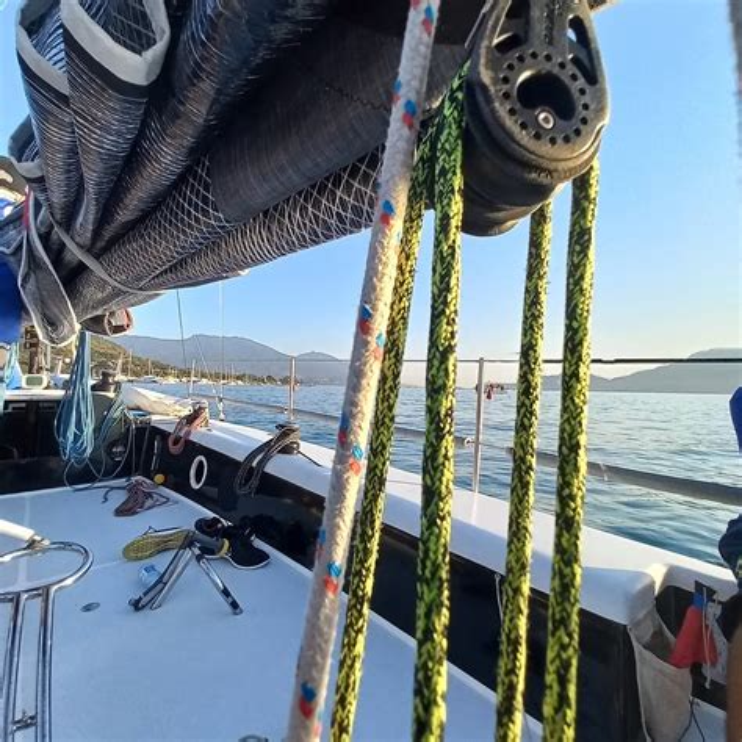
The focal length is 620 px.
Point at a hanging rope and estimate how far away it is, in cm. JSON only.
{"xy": [77, 409], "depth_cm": 318.6}
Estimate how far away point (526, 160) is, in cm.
103.7
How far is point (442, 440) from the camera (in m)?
1.03
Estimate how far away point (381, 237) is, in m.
1.03
